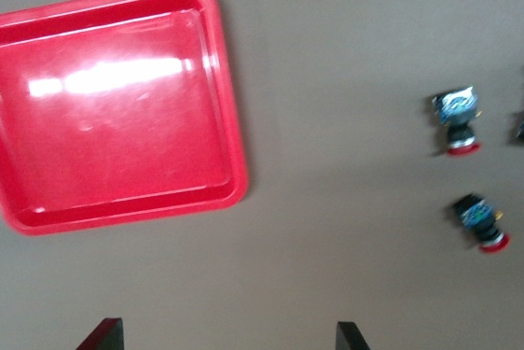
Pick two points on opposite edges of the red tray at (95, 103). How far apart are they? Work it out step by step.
Actual size ~ 26.4 cm
Opposite edges: (77, 0), (115, 223)
Size in the image = sqrt((115 - 77)**2 + (223 - 0)**2) = 226 px
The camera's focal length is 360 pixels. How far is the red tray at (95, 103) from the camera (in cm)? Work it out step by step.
Depth = focal length * actual size / size in the image = 360 * 26.4 / 226 = 42.1 cm
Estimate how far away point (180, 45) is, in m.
0.431
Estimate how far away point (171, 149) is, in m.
0.471
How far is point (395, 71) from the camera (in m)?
0.438
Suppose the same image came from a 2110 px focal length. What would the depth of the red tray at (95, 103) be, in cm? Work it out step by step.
Depth = focal length * actual size / size in the image = 2110 * 26.4 / 226 = 246.5 cm
